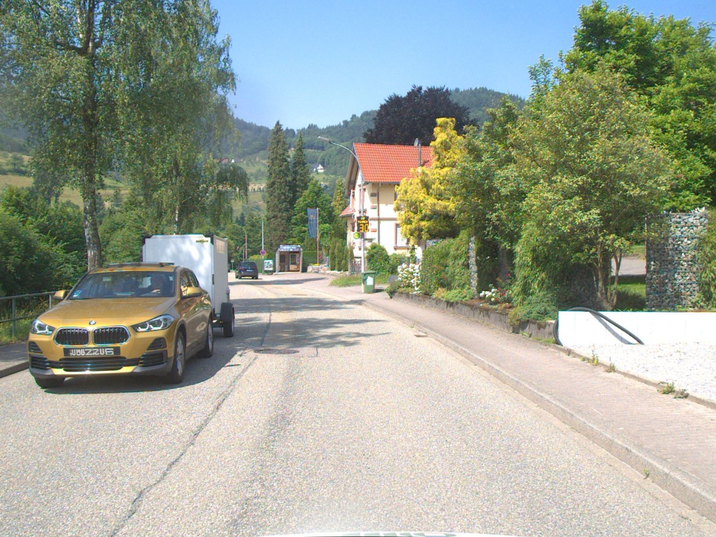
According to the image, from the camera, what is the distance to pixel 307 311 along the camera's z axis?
940 inches

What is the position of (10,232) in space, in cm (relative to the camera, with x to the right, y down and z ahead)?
(-2237, -223, 4652)

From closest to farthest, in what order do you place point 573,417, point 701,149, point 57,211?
1. point 573,417
2. point 701,149
3. point 57,211

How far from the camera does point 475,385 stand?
9368 millimetres

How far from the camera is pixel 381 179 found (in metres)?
62.7

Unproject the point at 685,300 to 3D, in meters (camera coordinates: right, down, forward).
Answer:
(5.99, 0.55, 13.18)

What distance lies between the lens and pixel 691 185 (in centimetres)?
2005

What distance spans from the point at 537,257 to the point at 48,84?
12.9 metres

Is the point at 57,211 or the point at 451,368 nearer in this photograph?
the point at 451,368

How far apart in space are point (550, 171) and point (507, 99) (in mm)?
5085

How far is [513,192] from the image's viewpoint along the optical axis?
16.7 m

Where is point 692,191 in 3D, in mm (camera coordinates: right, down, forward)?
(9302, -2035, 20084)

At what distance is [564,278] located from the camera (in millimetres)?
14538

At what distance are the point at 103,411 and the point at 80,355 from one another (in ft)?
3.72

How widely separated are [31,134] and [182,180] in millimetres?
28808

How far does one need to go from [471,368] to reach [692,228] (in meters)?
5.32

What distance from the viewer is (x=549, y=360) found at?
10.7 m

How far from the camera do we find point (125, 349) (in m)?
9.10

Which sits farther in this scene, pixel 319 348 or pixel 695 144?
pixel 695 144

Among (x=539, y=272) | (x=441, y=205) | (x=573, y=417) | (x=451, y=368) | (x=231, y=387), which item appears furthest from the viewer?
(x=441, y=205)

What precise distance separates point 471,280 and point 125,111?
35.3 feet

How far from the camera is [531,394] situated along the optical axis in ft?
28.5

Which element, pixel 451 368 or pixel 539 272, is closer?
pixel 451 368
